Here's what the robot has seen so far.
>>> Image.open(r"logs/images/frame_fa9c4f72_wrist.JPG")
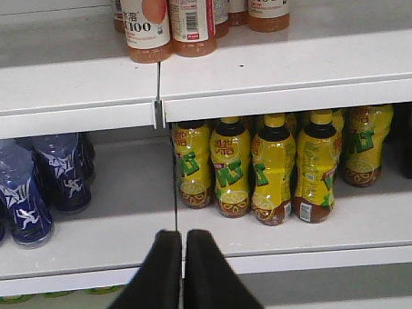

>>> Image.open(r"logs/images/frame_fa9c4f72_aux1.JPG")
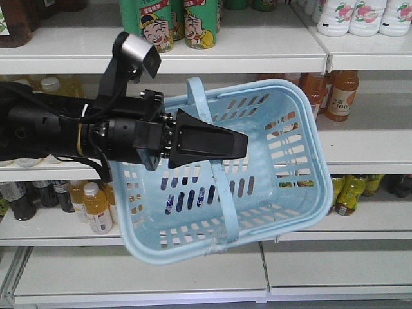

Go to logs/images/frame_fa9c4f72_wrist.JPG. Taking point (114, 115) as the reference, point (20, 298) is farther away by 17 inches.
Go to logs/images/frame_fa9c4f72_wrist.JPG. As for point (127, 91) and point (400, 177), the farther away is point (400, 177).
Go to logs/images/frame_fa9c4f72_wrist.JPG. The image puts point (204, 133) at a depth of 29 inches.
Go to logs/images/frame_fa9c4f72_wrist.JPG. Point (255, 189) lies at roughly 29 inches from the camera.
